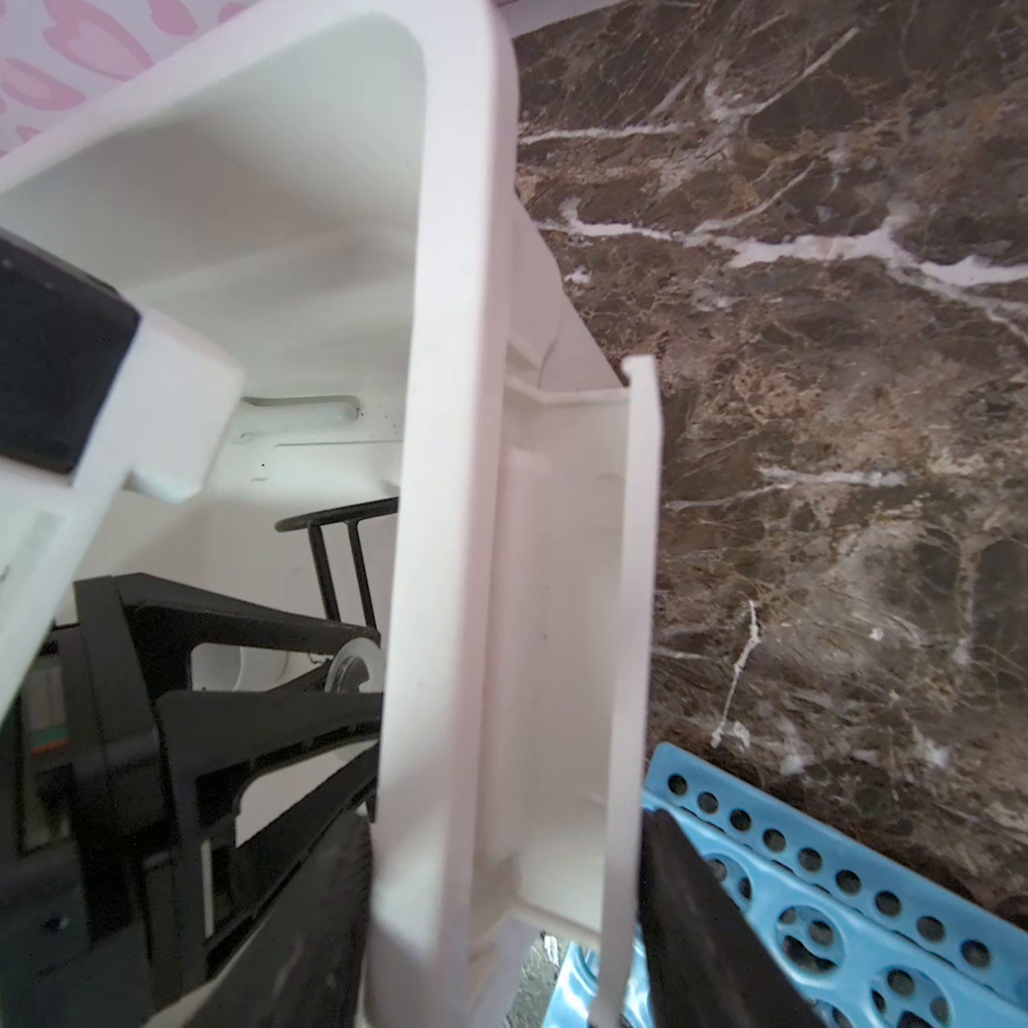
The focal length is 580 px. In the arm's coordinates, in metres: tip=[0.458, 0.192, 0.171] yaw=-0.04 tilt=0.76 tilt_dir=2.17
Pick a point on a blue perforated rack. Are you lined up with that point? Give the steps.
Blue perforated rack: at (893, 954)
Spot straight below the gripper: (491, 845)
Offset right in the image ≈ 0.061 m
Offset up in the image ≈ -0.049 m
Image right, in the arm's axes = (cos(yaw), sin(yaw)) = (cos(-0.04), sin(-0.04)) = (0.999, -0.040)
Image up, in the arm's axes = (-sin(yaw), cos(yaw)) = (0.040, 0.999)
Move = offset right × image right + offset up × image up = 0.061 × (0.999, -0.040) + (-0.049) × (0.040, 0.999) = (0.059, -0.051) m
New position = tip + move = (0.458, 0.192) + (0.059, -0.051) = (0.517, 0.141) m
Length of the move = √(0.059² + (-0.051)²) = 0.078 m
Lined up (within 0.02 m)? 0.078 ≥ 0.02, so no
